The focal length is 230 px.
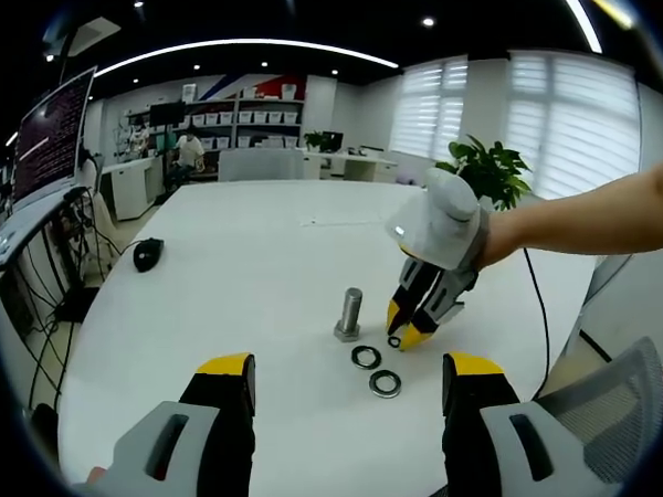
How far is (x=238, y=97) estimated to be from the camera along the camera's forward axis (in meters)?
4.17

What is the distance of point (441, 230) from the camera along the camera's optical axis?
0.516ft

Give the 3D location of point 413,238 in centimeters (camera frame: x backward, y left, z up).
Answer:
(-17.4, -6.4, 0.8)

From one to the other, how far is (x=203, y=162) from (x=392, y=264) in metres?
4.75

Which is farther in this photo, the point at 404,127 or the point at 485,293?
the point at 404,127

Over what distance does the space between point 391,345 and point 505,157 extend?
863 millimetres

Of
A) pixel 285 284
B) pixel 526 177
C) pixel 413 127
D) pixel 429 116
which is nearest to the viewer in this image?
pixel 285 284

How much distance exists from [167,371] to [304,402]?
15.5 cm

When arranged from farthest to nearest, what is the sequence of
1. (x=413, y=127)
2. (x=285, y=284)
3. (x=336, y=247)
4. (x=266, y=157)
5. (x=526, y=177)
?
(x=413, y=127), (x=526, y=177), (x=266, y=157), (x=336, y=247), (x=285, y=284)

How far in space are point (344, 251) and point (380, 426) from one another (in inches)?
13.94

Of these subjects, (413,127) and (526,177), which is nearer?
(526,177)

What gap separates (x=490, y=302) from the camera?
0.36 metres

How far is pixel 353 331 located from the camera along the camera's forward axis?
0.27 meters

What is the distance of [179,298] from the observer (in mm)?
290

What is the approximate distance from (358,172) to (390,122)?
1.75 metres

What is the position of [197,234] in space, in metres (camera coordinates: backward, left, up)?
(-0.481, 0.315, 0.034)

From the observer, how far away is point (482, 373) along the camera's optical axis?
0.07 m

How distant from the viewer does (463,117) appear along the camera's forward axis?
2538 millimetres

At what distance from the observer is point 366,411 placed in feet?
0.60

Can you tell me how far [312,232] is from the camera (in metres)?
0.55

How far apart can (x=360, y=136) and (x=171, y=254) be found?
19.548ft

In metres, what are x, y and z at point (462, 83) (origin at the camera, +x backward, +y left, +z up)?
(-2.443, -1.932, 2.531)

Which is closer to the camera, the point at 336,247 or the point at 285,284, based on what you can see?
the point at 285,284
